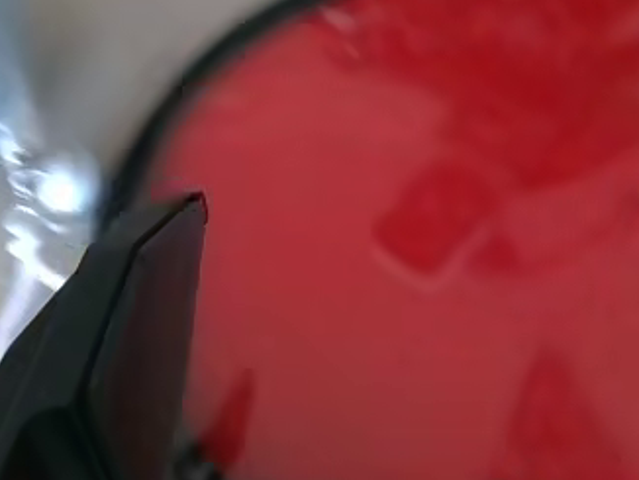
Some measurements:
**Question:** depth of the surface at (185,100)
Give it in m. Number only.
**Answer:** 0.205

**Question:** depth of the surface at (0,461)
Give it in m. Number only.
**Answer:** 0.073

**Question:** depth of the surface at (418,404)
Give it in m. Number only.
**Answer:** 0.169

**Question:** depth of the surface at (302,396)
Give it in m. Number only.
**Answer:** 0.169

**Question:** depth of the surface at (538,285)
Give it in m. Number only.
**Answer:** 0.177

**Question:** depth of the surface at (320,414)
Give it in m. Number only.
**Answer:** 0.167

